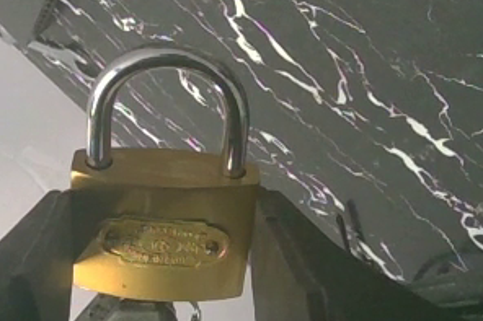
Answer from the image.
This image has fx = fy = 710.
Operator: Please say whether the brass padlock is too wide for gripper fingers that open to 0.015 m.
[1] No [2] Yes
Robot: [2]
Operator: Compared with the brass padlock, is the silver shackle down or up in the picture?
[1] down [2] up
Robot: [2]
Operator: If we moved the brass padlock instead of the camera, which way sideways would it need to go to be horizontally centred in the photo?
[1] left [2] right
Robot: [2]
